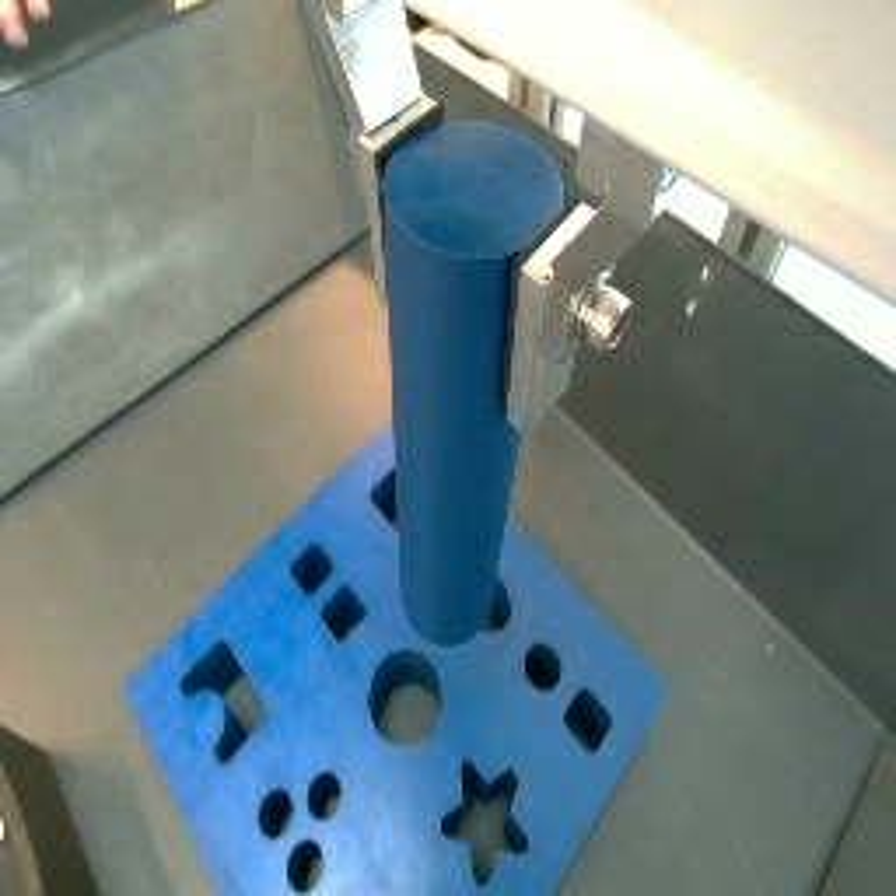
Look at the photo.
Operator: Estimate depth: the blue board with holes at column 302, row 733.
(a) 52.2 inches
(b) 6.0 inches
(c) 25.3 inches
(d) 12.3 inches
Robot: d
